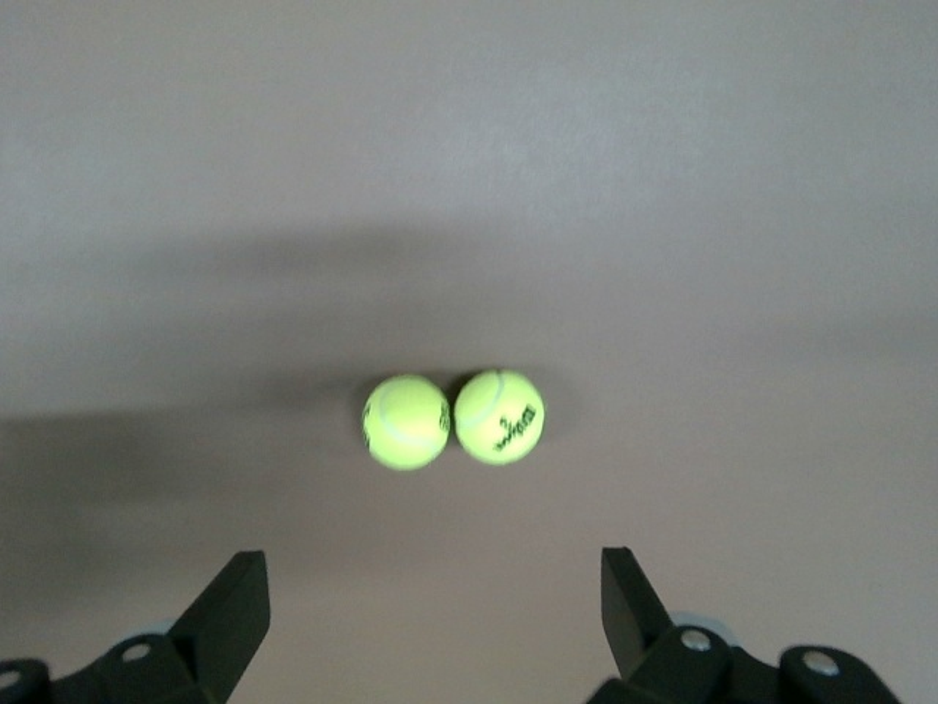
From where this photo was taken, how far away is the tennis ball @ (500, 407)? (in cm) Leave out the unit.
40.6
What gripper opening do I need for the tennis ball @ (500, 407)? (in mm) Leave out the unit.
65
